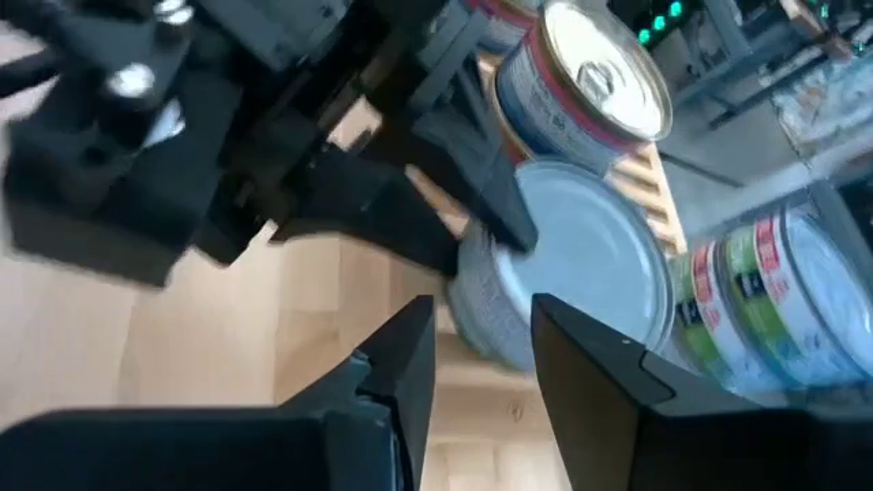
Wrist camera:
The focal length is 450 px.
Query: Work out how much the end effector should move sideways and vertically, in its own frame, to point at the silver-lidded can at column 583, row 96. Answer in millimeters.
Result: Go 56 mm to the right and 49 mm up.
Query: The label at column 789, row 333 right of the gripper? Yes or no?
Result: Yes.
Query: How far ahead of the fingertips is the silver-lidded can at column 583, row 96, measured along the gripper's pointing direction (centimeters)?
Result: About 11.1 cm.
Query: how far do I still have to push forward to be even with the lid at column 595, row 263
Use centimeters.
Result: It's 6.9 cm.
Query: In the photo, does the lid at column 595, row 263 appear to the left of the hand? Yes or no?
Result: No.
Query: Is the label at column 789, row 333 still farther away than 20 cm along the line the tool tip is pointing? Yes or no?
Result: No.
